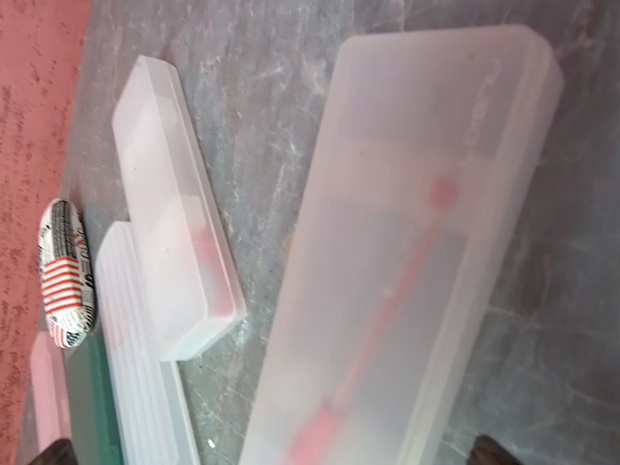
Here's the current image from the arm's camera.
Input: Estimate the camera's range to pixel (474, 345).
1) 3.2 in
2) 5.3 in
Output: 2) 5.3 in
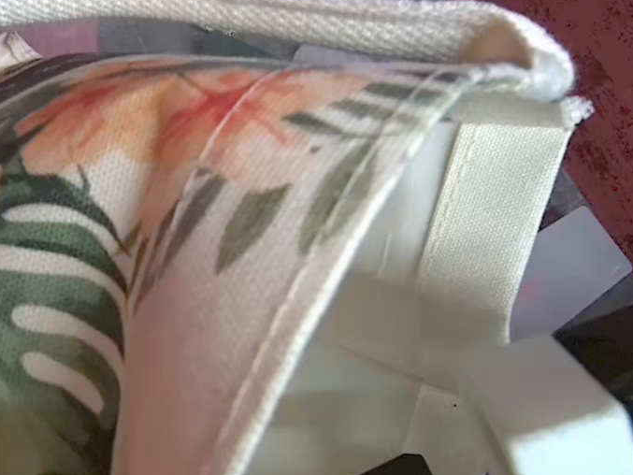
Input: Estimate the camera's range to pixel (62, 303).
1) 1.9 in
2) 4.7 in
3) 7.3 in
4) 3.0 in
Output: 2) 4.7 in
